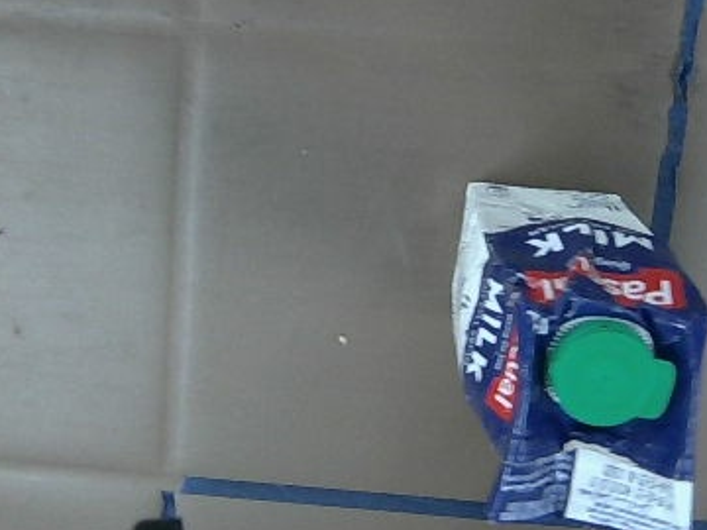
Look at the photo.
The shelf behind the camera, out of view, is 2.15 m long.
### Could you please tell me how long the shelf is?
2.15 m

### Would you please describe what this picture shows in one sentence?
A blue and white Pascual milk carton with a green cap sits on a plain brownish-grey surface marked with strips of blue tape.

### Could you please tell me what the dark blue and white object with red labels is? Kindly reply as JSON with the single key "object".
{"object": "milk carton"}

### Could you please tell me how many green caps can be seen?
There is one green cap.

### Find the depth of the milk @ (584, 358). Measure in centimeters. Use a full sentence.
Measured from the camera, the milk @ (584, 358) is 27.1 cm away.

### Let me know whether pixel (368, 110) is farther from the camera than 74 cm.
No

